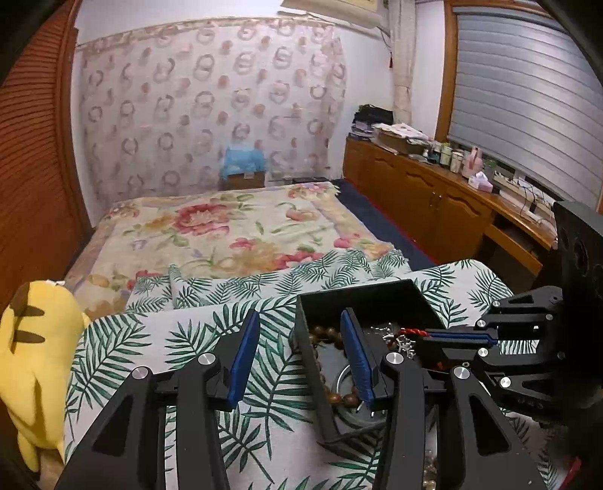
> Could you figure out which of the circle-patterned curtain at pixel (211,106) and the flowered bed at pixel (225,230) is farther away? Format: JSON
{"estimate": "circle-patterned curtain"}
> Not the pixel distance, the real one: how far is the circle-patterned curtain at pixel (211,106) from the flowered bed at pixel (225,230) in cm? No need to be exact. Format: JSON
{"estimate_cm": 125}
> i need the depth for the point at (185,80)
Measure in cm. No need to be exact. Format: JSON
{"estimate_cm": 121}
> delta depth the point at (227,168) vs the black box at pixel (361,297) in cm? No need to be exact. Format: JSON
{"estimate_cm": 150}
> Which is further off, the point at (454,418) or the point at (344,72)? Format: JSON
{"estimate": "point at (344,72)"}
